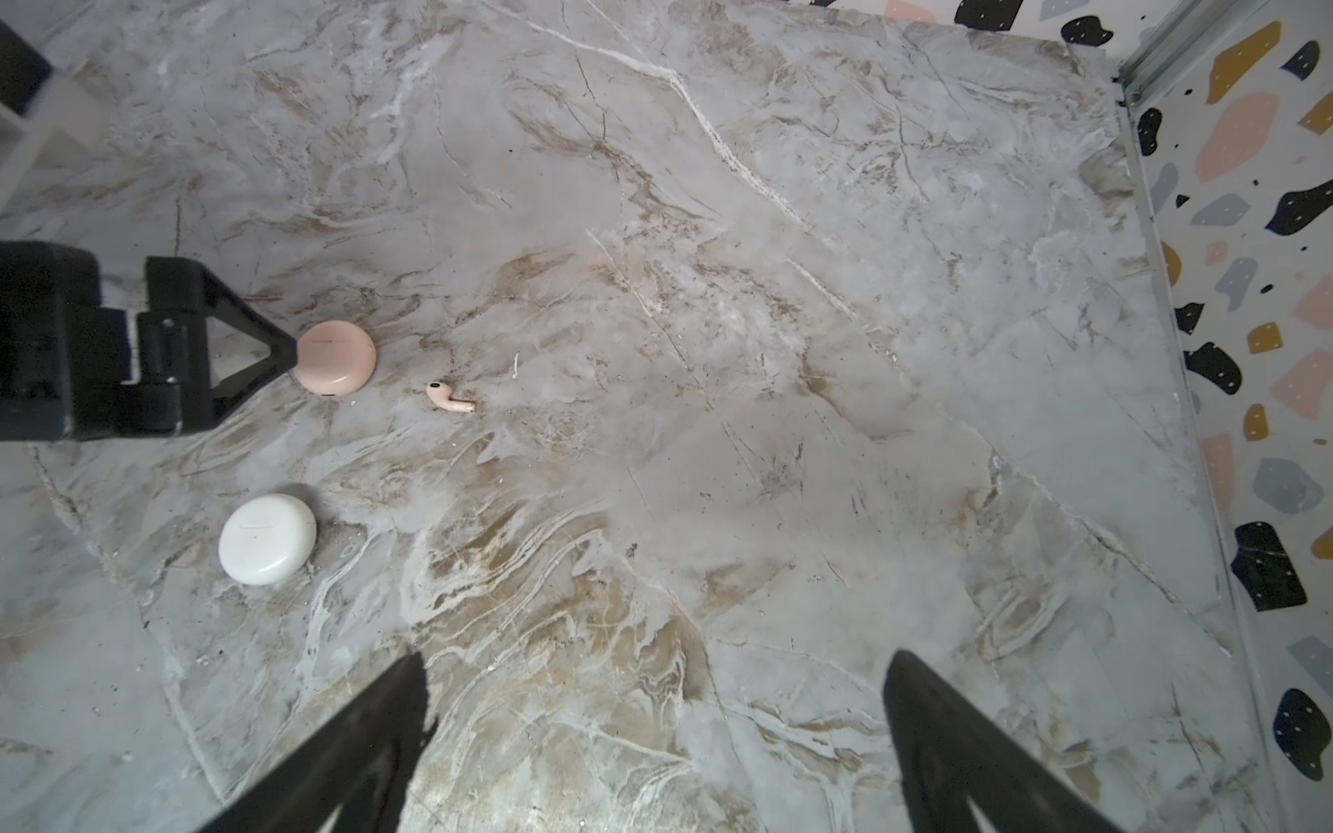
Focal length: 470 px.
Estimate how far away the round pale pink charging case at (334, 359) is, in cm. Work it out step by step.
True span: about 4.8 cm
Edges: (334, 321), (334, 395)
Span in pixels = 395 - 321 = 74 px
Distance = focal length * true span / span in pixels = 470 * 4.8 / 74 = 30.5 cm
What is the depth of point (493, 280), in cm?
35.2
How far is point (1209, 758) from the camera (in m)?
0.278
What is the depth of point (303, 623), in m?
0.279
